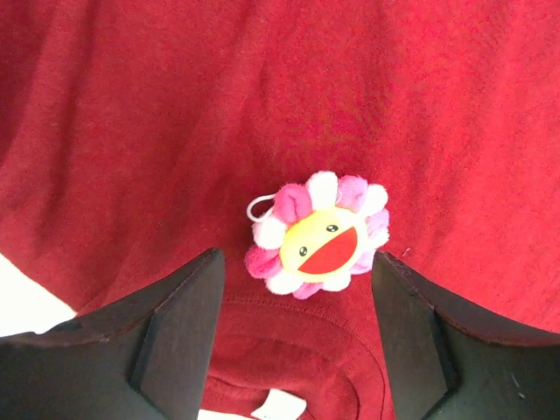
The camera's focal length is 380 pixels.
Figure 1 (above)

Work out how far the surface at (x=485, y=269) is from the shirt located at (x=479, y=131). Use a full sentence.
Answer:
A string stretched from the surface at (x=485, y=269) to the shirt located at (x=479, y=131) would measure 3.2 in.
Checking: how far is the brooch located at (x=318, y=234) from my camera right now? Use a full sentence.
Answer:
Measured from the camera, the brooch located at (x=318, y=234) is 6.3 in away.
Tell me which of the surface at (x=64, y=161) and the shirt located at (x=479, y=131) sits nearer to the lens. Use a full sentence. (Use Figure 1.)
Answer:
Weighing the surface at (x=64, y=161) against the shirt located at (x=479, y=131) for camera distance, the nearer is the surface at (x=64, y=161).
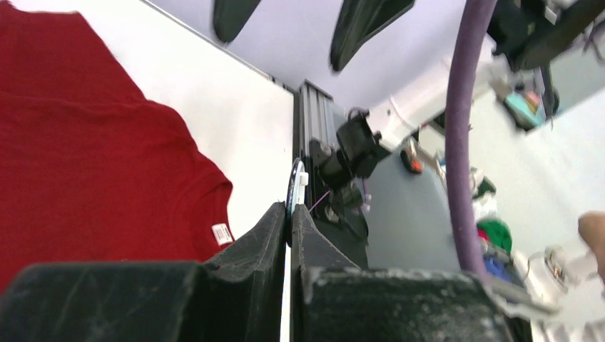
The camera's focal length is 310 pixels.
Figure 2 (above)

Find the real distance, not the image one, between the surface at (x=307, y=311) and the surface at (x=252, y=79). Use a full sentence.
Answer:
The segment joining the surface at (x=307, y=311) and the surface at (x=252, y=79) has a length of 25.8 in.
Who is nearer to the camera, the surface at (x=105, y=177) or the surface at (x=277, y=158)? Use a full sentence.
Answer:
Between the surface at (x=105, y=177) and the surface at (x=277, y=158), the one closer to the camera is the surface at (x=105, y=177).
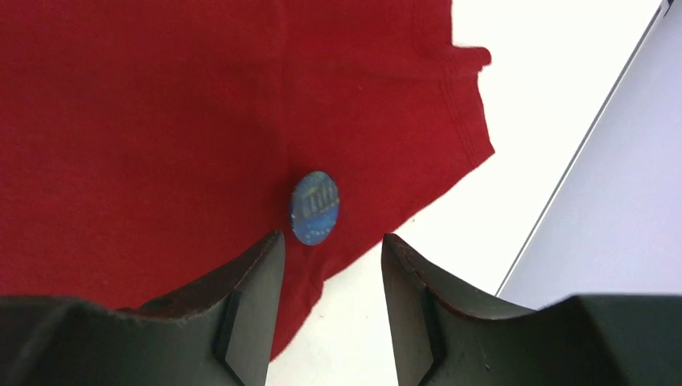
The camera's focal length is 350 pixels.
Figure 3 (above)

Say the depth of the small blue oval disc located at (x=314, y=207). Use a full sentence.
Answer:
Measured from the camera, the small blue oval disc located at (x=314, y=207) is 7.9 in away.
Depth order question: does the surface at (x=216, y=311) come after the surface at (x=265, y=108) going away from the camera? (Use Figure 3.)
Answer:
No.
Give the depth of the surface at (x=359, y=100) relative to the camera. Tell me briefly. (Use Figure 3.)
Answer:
The scene depth at the surface at (x=359, y=100) is 8.1 in.
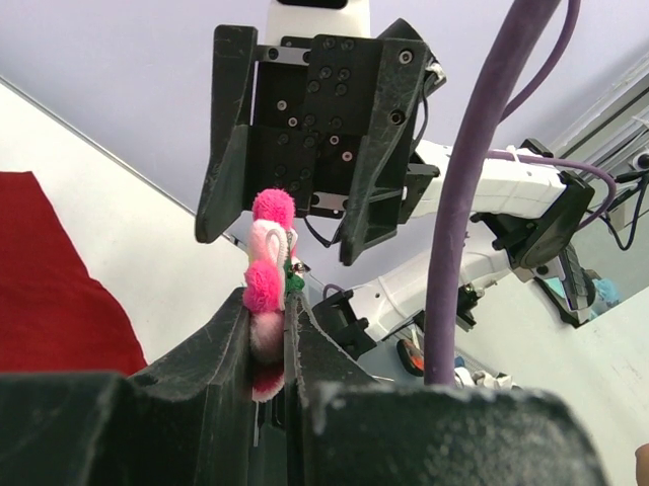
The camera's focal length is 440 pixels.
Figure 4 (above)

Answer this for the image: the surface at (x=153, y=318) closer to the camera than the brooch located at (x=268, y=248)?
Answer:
No.
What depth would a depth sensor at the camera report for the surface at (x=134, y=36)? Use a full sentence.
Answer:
In this image, the depth of the surface at (x=134, y=36) is roughly 25.6 in.
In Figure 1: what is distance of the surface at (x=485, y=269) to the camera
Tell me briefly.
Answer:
The surface at (x=485, y=269) sits 8.3 in from the camera.
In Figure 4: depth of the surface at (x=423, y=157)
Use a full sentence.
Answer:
From the lens, the surface at (x=423, y=157) is about 15.8 in away.
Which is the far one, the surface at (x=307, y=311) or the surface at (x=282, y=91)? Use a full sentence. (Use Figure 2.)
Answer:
As for the surface at (x=307, y=311) and the surface at (x=282, y=91), the farther away is the surface at (x=282, y=91).
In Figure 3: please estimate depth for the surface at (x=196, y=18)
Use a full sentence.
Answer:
The z-distance from the camera to the surface at (x=196, y=18) is 5.9 in.
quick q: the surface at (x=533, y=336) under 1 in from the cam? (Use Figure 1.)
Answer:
No.
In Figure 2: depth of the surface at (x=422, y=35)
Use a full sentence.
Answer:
The distance between the lens and the surface at (x=422, y=35) is 27.3 in.
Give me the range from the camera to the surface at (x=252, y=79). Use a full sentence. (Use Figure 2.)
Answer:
In camera coordinates, the surface at (x=252, y=79) has a depth of 25.2 in.
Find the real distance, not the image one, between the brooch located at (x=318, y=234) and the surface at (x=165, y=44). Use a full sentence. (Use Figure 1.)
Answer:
The brooch located at (x=318, y=234) and the surface at (x=165, y=44) sit about 3.7 in from each other.
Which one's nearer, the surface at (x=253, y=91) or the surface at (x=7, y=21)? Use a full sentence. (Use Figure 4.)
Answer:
Of the surface at (x=253, y=91) and the surface at (x=7, y=21), the one in front from the camera's view is the surface at (x=253, y=91).
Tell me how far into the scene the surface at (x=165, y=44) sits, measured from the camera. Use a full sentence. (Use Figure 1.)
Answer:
Relative to the camera, the surface at (x=165, y=44) sits at a depth of 5.4 in.
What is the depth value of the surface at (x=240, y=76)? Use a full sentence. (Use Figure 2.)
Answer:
The surface at (x=240, y=76) has a depth from the camera of 24.3 in.
